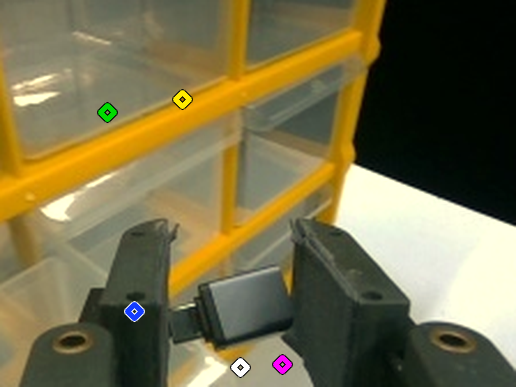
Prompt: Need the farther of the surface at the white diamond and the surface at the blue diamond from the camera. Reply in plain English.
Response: When the surface at the white diamond and the surface at the blue diamond are compared by camera distance, the farther is the surface at the white diamond.

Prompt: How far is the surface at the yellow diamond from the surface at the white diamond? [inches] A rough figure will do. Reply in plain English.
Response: The vector from the surface at the yellow diamond to the surface at the white diamond has a length of 9 inches.

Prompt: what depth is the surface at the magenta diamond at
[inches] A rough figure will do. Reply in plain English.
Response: Seen from the camera, the surface at the magenta diamond lies at a depth of 15 inches.

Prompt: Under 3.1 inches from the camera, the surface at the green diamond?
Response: nope

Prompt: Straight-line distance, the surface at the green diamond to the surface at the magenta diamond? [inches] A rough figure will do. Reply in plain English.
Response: distance from the surface at the green diamond to the surface at the magenta diamond is roughly 10 inches

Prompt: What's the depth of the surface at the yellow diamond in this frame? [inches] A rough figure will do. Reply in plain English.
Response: The surface at the yellow diamond lies at roughly 9 inches from the camera.

